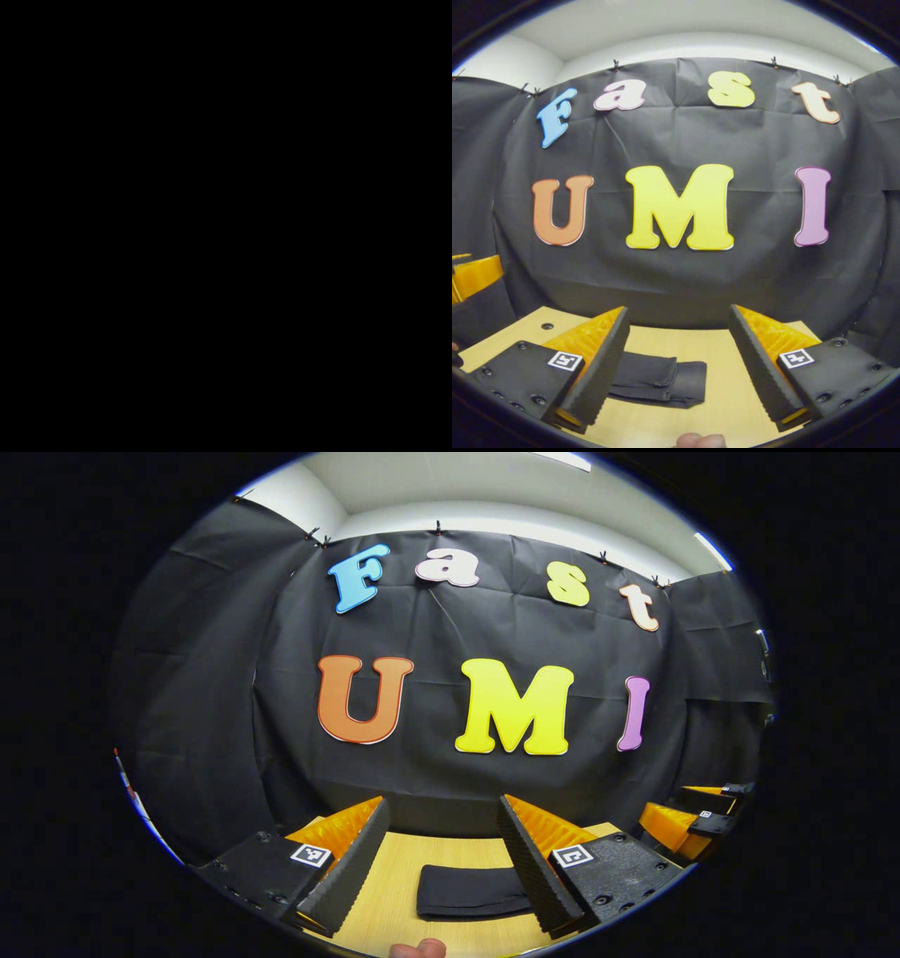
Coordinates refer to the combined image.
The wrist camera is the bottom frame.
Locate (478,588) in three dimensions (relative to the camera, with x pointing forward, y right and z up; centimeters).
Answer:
(62.1, 9.5, 44.2)

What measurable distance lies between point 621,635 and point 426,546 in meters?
0.811

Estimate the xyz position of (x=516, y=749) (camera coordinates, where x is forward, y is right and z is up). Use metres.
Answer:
(0.607, 0.189, -0.124)

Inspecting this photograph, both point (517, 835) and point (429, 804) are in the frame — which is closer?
point (517, 835)

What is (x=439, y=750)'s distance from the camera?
597 millimetres

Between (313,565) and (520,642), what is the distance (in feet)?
2.872

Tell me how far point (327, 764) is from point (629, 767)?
3.357 ft

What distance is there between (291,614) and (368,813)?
823 millimetres

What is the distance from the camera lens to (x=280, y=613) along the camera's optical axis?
570 mm

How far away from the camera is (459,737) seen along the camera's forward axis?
598mm

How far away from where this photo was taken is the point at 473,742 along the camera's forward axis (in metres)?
0.600

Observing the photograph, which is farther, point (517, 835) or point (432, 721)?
point (432, 721)

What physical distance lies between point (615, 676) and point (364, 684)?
0.797 meters

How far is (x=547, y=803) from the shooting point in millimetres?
595

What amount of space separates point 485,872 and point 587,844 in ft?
1.763

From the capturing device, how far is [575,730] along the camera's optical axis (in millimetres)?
607

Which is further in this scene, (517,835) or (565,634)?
(565,634)

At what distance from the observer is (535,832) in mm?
89

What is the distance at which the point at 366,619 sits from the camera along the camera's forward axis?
2.041 feet

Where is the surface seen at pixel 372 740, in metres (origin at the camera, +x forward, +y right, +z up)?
(0.597, -0.213, -0.096)

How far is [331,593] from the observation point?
24.40 inches
